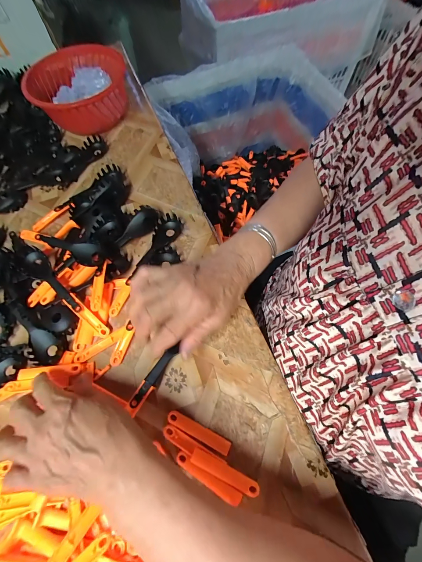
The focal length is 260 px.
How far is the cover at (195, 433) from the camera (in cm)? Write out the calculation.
Edges: (168, 415), (229, 450)
Actual size ≈ 7.9 cm
Size in the image = √((229 − 168)² + (450 − 415)²) = 70 px
Distance from the camera = focal length × actual size ÷ size in the image = 260 × 7.9 ÷ 70 = 29.3 cm
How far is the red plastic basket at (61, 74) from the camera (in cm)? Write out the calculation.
Edges: (21, 90), (126, 90)
Actual size ≈ 20.5 cm
Size in the image = 126 − 21 = 105 px
Distance from the camera = focal length × actual size ÷ size in the image = 260 × 20.5 ÷ 105 = 50.8 cm
